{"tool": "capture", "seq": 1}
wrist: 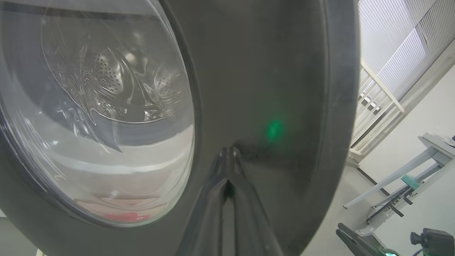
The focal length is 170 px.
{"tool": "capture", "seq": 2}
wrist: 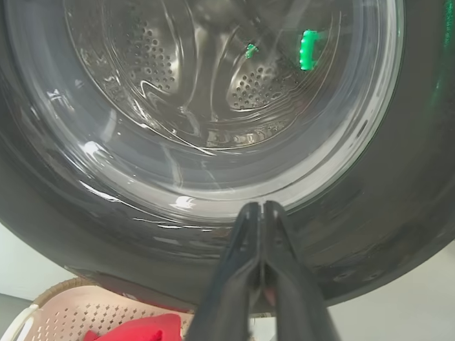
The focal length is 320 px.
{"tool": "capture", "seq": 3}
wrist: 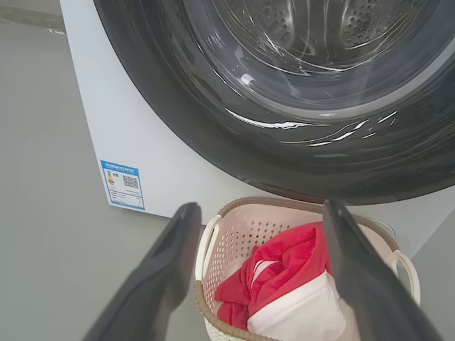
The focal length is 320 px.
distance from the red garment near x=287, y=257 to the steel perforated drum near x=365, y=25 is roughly 34 cm
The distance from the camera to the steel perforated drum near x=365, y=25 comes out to 38 cm.
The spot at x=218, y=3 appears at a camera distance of 38 cm.
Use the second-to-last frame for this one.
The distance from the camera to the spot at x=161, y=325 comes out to 41 cm.
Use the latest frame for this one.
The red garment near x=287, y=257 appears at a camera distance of 47 cm.
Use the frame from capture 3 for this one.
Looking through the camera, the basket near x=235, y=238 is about 55 cm away.
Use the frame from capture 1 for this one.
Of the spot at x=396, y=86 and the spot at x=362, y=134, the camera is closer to the spot at x=396, y=86.
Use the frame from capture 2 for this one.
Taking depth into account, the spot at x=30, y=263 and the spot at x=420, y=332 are 110 cm apart.
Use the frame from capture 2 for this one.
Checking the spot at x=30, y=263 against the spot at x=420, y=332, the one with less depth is the spot at x=30, y=263.
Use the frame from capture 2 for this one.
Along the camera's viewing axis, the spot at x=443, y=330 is 100 cm out.
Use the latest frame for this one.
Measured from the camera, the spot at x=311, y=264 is 44 cm away.
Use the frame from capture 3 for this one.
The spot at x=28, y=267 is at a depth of 53 cm.
